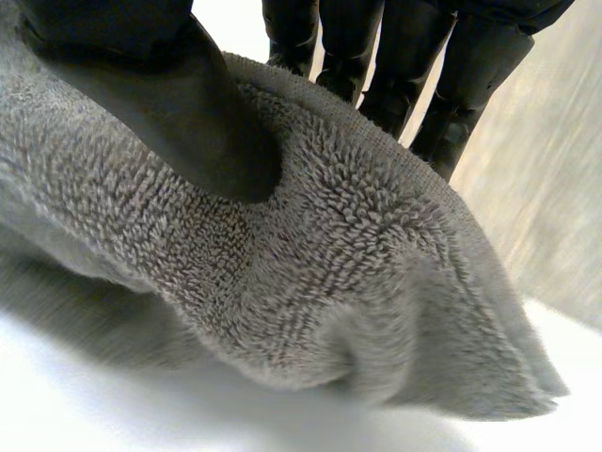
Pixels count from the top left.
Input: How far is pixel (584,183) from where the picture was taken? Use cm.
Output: 50.5 cm
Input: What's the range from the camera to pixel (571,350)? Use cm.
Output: 41.8 cm
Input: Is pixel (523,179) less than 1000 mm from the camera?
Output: yes
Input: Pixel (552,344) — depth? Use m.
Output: 0.421 m
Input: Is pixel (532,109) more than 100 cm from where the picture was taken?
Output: no
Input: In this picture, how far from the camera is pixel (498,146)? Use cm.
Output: 58.2 cm
